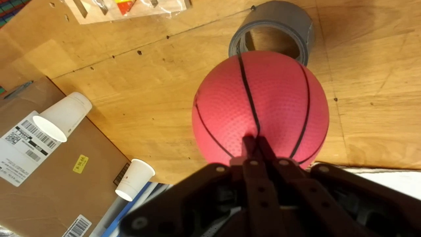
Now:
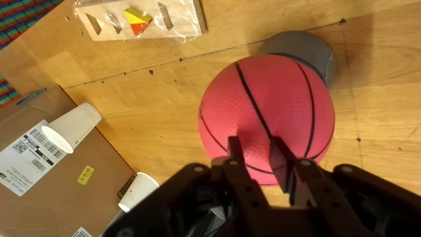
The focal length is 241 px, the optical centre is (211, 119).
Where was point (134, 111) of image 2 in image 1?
[125, 95]
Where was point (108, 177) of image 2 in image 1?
[103, 165]
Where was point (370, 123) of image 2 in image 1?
[344, 82]
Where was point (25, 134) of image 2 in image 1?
[16, 125]
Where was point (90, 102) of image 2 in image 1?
[80, 90]
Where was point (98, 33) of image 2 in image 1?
[84, 16]
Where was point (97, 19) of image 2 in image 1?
[82, 2]
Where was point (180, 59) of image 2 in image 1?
[167, 36]
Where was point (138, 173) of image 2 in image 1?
[133, 160]
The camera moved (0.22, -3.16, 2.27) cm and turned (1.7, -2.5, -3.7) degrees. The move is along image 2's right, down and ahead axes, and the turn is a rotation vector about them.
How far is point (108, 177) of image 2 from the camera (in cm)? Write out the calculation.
In image 1: (103, 165)
Lens distortion: small
Corrected for the turn = (103, 165) rotated by (-1.7, 2.5, 3.7) degrees = (112, 165)
Shift in y = 165 - 177 = -12 px
Pixels from centre = 165 - 119 = 46 px
Depth = (focal length · move down - pixels from centre · move ahead) / shift = (241 · (-3.16) - 46 · 2.27) / (-12) = (-761.56 - 104.42) / (-12) = -865.98 / (-12) = 72.2 cm
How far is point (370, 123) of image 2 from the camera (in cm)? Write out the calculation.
In image 1: (344, 82)
Lens distortion: small
Corrected for the turn = (344, 82) rotated by (-1.7, 2.5, 3.7) degrees = (359, 98)
Shift in y = 98 - 123 = -25 px
Pixels from centre = 98 - 119 = -21 px
Depth = (focal length · move down - pixels from centre · move ahead) / shift = (241 · (-3.16) - (-21) · 2.27) / (-25) = (-761.56 - (-47.67)) / (-25) = -713.89 / (-25) = 28.6 cm
